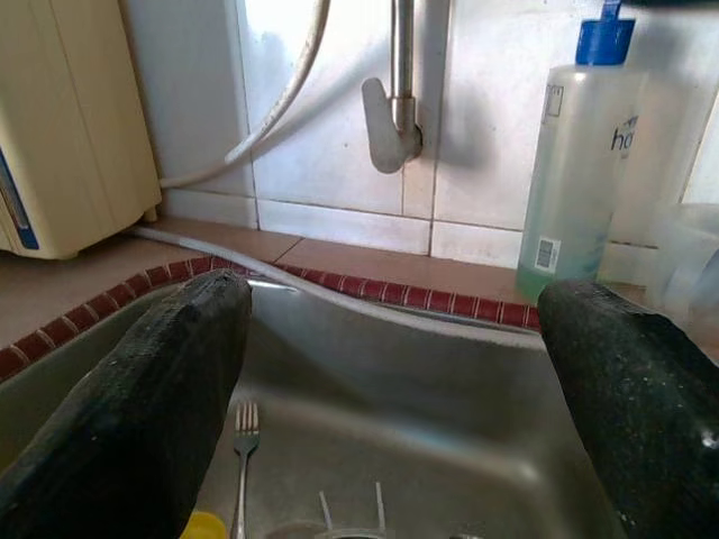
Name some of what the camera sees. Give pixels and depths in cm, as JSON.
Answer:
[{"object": "fork", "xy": [242, 449], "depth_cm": 42.5}]

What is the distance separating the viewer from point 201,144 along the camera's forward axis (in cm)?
48.9

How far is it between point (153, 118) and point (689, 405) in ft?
1.785

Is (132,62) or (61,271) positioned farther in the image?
(132,62)

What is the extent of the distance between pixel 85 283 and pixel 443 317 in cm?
31.6

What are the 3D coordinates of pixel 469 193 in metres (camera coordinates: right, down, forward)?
(0.103, -0.064, 0.413)

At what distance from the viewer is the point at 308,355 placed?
42.5 centimetres

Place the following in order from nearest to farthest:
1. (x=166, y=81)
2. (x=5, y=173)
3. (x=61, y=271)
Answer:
1. (x=5, y=173)
2. (x=61, y=271)
3. (x=166, y=81)

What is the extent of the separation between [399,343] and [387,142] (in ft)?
0.541

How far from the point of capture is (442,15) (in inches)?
13.96

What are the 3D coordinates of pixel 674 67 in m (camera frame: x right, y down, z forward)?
(0.232, -0.143, 0.324)

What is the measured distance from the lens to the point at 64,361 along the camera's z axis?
0.340 m

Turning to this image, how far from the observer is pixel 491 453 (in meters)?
0.385

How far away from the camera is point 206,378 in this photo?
0.074 metres

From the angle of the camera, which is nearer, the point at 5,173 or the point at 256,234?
the point at 5,173

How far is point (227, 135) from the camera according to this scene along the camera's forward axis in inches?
18.62

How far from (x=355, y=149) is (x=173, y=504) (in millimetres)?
395

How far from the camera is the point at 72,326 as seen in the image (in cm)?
34.9
